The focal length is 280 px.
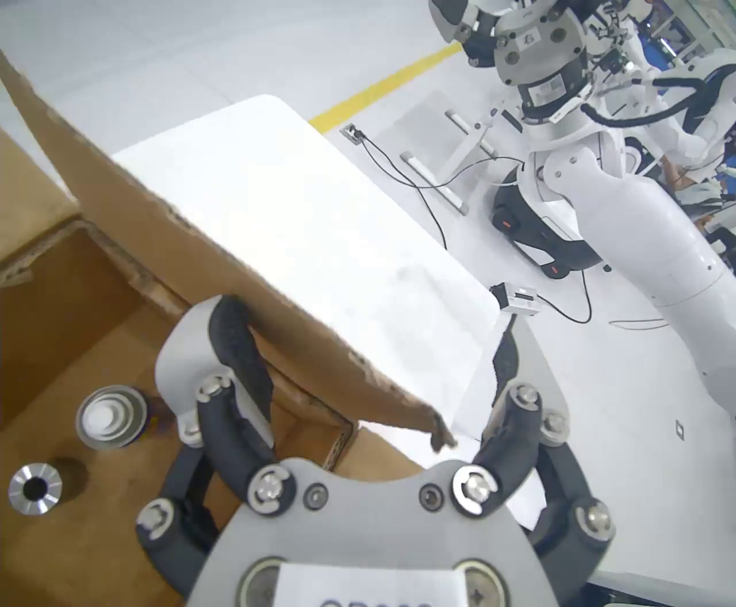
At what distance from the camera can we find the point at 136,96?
1.01 meters

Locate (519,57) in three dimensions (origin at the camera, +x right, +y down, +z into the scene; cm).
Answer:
(13.0, -22.1, 23.0)

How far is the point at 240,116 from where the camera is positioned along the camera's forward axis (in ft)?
1.42

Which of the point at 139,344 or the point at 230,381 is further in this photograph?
the point at 139,344

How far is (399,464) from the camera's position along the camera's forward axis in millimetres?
188

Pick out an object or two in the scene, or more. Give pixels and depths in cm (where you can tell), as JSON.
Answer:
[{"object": "silver-topped can", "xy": [111, 417], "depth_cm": 17.3}, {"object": "small metal cylinder", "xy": [35, 488]}]

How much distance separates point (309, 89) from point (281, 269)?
1506mm

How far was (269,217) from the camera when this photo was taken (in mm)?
393

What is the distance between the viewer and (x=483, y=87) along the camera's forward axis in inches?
89.38

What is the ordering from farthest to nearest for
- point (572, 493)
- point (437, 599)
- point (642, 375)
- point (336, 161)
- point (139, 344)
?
1. point (642, 375)
2. point (336, 161)
3. point (139, 344)
4. point (572, 493)
5. point (437, 599)

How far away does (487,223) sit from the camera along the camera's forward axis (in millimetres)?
1583

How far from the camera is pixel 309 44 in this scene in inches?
60.79

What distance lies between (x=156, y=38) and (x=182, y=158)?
147.4cm

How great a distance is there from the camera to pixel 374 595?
0.04m

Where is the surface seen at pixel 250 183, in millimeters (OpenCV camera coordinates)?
(-182, -178, 399)

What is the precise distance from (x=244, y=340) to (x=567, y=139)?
0.34 meters

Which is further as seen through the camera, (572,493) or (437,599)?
(572,493)

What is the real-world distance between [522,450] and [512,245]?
5.811ft
